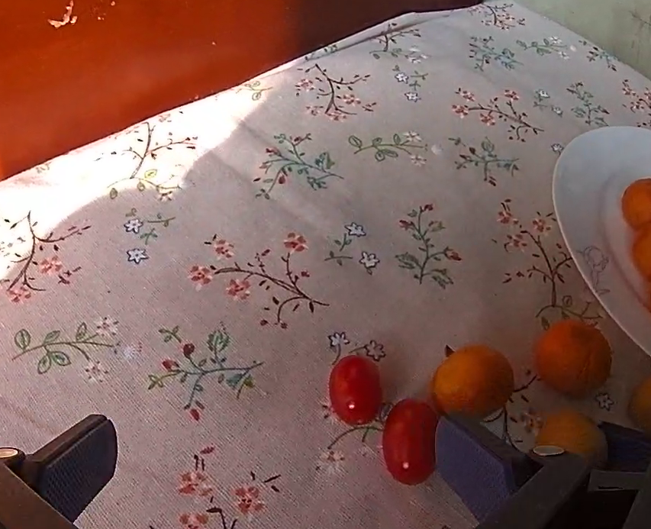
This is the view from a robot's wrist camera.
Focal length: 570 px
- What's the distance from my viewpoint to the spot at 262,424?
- 20.1 centimetres
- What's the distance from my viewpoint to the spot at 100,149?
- 28.9 centimetres
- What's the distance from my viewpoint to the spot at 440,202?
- 29.0 centimetres
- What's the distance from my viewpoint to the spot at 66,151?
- 29.6 centimetres
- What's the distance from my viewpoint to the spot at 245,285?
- 24.2 centimetres
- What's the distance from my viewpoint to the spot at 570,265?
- 27.1 centimetres
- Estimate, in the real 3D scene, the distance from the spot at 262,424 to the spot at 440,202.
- 15.1 centimetres
